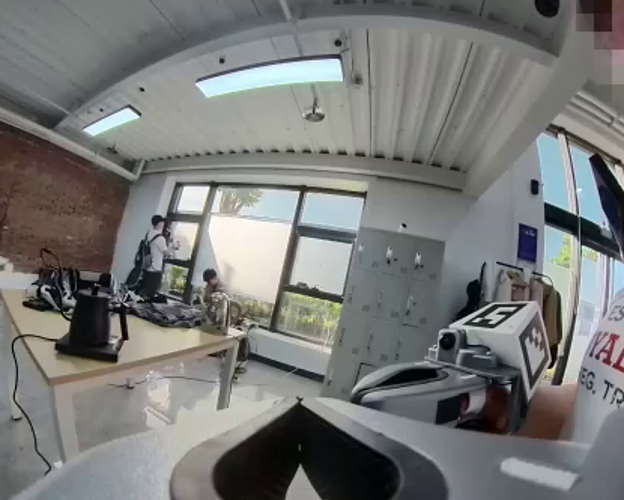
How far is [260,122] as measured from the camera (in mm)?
2553

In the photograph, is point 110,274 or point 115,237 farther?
point 115,237

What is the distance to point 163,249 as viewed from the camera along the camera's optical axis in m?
3.046

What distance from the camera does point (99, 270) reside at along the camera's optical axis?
130.20 inches

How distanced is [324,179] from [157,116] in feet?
7.924

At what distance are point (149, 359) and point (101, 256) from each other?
4458 millimetres

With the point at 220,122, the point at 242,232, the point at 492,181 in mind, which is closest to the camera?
the point at 492,181

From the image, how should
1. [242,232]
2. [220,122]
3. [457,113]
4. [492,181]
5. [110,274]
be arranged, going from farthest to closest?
[242,232]
[220,122]
[492,181]
[457,113]
[110,274]

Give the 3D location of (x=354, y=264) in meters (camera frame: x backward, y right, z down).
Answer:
(-2.274, 0.424, 0.138)

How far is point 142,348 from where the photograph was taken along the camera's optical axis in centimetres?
60.1

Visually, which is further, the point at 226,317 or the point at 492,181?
the point at 492,181

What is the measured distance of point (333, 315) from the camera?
2.940m

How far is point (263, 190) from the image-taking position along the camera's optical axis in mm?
3564

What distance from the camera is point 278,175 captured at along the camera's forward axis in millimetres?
3199

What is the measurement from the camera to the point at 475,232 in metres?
2.523

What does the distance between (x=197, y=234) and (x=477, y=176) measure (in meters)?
4.014

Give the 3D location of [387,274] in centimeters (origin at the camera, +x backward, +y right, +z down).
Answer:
(-219.2, 74.4, 23.1)

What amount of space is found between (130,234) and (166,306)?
372.1 centimetres

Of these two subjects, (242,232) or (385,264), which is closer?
(385,264)

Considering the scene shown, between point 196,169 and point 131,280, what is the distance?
209.2cm

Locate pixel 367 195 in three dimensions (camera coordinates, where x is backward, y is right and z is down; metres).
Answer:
(-2.908, 0.709, -0.711)

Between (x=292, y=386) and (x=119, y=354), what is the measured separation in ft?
6.915

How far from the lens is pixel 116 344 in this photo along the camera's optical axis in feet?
1.681
